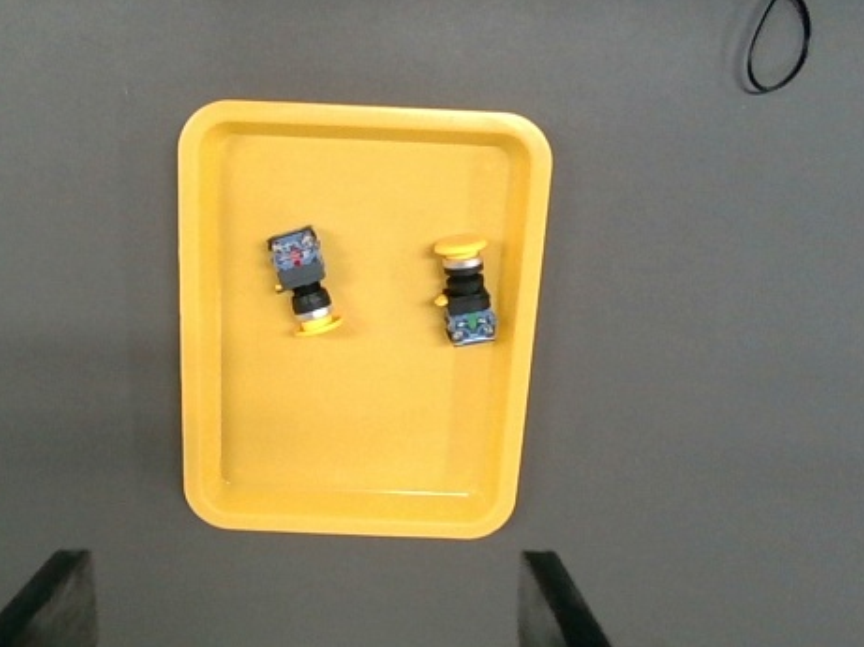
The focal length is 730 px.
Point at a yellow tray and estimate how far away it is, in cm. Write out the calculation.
Position in the image: (370, 426)
Edge pixels: (350, 531), (366, 108)
Apparent span = √((366 − 350)² + (531 − 108)²) = 423 px
Physical span ≈ 33.2 cm
Distance = focal length × physical span / apparent span = 730 × 33.2 / 423 = 57.3 cm
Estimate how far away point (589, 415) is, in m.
0.589
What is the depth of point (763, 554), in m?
0.617
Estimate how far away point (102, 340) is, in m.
0.582
